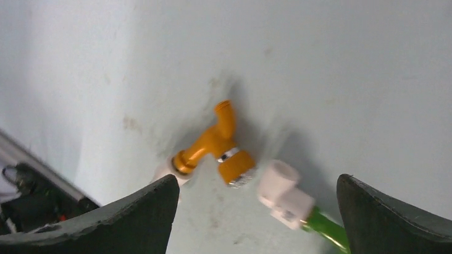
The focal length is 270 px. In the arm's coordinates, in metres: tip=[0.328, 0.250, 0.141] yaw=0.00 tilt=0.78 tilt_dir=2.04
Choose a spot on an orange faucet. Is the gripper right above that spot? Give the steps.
Orange faucet: pixel (214, 143)
Where the gripper would land: (310, 141)
Offset right in the image ≈ -0.093 m
Offset up in the image ≈ -0.003 m
Image right, in the arm's axes = (cos(yaw), sin(yaw)) = (cos(0.00), sin(0.00)) = (1.000, 0.000)
Image up, in the arm's axes = (-sin(yaw), cos(yaw)) = (0.000, 1.000)
Move = offset right · image right + offset up · image up = -0.093 · (1.000, 0.000) + (-0.003) · (0.000, 1.000) = (-0.093, -0.003) m
Goal = tip + move = (0.328, 0.250) + (-0.093, -0.003) = (0.235, 0.247) m
Distance to move = √((-0.093)² + (-0.003)²) = 0.093 m
Lined up (within 0.02 m)? 0.093 ≥ 0.02, so no
